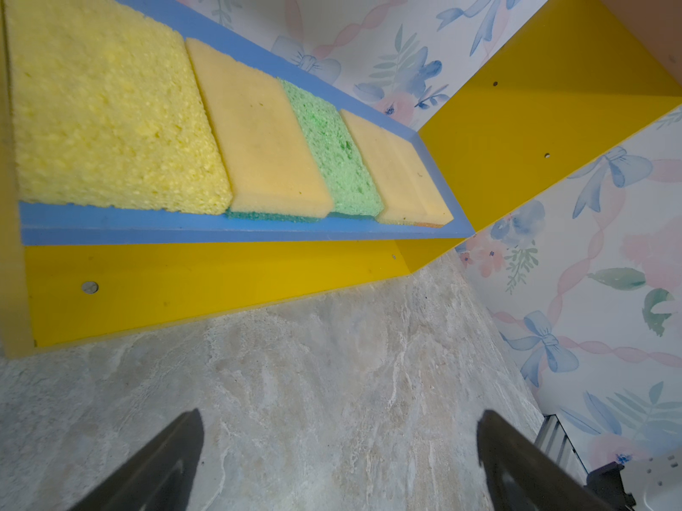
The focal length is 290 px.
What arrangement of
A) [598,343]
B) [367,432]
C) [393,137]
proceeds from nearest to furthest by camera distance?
[367,432], [393,137], [598,343]

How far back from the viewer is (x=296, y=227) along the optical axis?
192 millimetres

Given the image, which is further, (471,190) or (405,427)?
(471,190)

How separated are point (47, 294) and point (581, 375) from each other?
3.016 ft

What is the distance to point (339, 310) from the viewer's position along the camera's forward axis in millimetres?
389

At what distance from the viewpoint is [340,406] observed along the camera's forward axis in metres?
0.318

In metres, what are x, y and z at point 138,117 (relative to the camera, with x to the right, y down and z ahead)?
(-0.095, -0.060, 0.135)

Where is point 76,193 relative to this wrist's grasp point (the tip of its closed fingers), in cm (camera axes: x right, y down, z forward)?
(-10.1, -7.5, 1.7)

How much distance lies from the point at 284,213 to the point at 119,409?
178 mm

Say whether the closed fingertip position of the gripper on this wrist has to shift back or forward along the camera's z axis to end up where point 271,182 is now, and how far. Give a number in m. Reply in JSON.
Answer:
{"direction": "forward", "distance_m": 0.072}

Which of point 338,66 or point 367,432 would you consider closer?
point 367,432

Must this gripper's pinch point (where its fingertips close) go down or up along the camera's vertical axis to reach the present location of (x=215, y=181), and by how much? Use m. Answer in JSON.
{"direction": "up", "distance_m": 0.088}

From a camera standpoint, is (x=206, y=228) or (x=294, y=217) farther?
(x=294, y=217)

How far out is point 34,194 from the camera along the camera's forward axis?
0.338 ft

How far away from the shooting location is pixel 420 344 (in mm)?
470

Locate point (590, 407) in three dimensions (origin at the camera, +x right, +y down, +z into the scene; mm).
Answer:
(568, 323, 646)

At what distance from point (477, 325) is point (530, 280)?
0.215 m

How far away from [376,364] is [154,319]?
26.7 centimetres

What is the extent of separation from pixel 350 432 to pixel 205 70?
331mm

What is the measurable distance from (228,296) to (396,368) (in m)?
0.255

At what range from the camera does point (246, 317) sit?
0.296 metres

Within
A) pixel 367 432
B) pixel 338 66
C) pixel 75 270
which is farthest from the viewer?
pixel 338 66

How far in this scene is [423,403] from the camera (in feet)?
1.339

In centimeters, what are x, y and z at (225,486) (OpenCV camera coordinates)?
(-9.0, 16.8, 21.7)

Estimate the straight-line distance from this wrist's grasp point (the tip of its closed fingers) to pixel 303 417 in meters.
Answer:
0.219

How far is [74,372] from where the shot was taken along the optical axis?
19.5 cm

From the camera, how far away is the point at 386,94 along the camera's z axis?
664 millimetres
